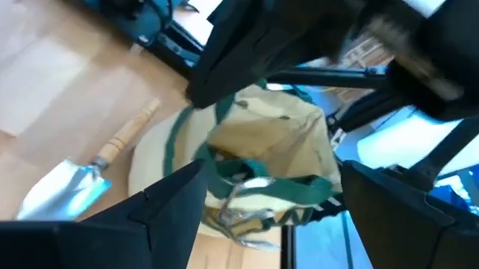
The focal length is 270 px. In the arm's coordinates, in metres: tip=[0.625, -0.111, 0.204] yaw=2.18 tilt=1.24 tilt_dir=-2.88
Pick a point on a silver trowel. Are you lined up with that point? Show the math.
Silver trowel: pixel (68, 190)
Going straight down, the gripper lands at: (91, 266)
Error right in the picture: about -0.040 m
Error up in the picture: about 0.050 m
Picture right, in the arm's axes = (cos(yaw), sin(yaw)) = (cos(2.18), sin(2.18)) = (-0.572, 0.820)
Picture up, in the arm's axes = (-sin(yaw), cos(yaw)) = (-0.820, -0.572)
Move = error right * picture right + error up * picture up = -0.040 * (-0.572, 0.820) + 0.050 * (-0.820, -0.572) = (-0.018, -0.061) m
Target = tip + move = (0.625, -0.111) + (-0.018, -0.061) = (0.607, -0.172) m
Distance to move = sqrt((-0.018)^2 + (-0.061)^2) = 0.064 m
Lined up (within 0.02 m)? 0.064 >= 0.02, so no
